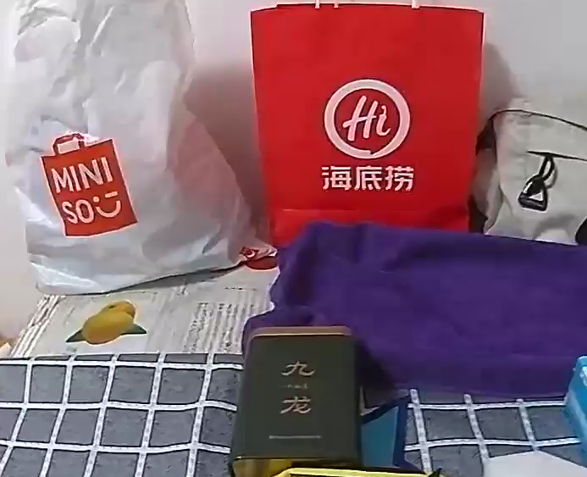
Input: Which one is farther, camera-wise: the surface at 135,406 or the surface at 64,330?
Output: The surface at 64,330.
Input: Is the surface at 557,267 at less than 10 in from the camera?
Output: No.
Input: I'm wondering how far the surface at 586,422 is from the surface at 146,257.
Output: Approximately 17.0 in.
